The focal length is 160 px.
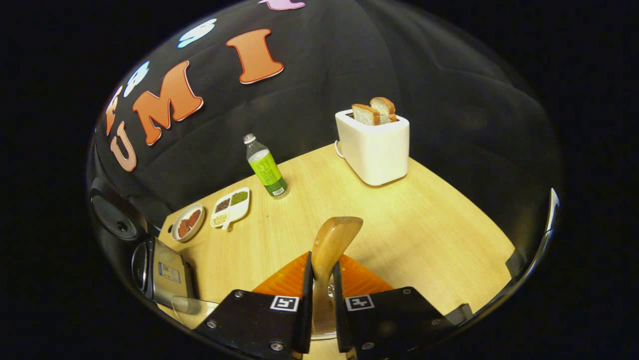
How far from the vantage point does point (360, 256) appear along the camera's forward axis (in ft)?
0.80

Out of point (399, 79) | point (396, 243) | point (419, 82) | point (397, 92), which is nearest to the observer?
point (396, 243)

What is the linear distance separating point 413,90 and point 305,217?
2.240 ft

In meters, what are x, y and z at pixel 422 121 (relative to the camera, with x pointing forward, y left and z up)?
(0.529, -0.429, 0.301)

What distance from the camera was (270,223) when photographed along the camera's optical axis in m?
0.38

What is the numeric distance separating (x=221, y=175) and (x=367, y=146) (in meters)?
0.62

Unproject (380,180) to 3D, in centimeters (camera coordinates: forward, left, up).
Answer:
(34.5, -13.4, 0.7)

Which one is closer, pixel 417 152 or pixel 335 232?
pixel 335 232

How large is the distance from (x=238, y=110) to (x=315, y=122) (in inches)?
12.23

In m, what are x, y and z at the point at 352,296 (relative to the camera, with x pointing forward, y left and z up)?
(0.069, -0.018, -0.075)

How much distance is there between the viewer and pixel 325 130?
63.1 centimetres

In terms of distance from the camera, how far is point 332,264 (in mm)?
118

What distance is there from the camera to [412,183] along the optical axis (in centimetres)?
33.9

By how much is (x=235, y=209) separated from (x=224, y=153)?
288mm

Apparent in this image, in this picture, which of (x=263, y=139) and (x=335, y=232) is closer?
(x=335, y=232)

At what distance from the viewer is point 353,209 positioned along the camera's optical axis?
340 millimetres

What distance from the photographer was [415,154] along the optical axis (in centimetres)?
66.0

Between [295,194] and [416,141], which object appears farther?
[416,141]

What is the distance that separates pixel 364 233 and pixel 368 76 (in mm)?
672

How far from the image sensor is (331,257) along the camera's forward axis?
0.12m

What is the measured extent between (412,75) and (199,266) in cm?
106.1

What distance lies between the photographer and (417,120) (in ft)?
1.80

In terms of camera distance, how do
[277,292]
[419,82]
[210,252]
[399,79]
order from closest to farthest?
1. [277,292]
2. [210,252]
3. [419,82]
4. [399,79]
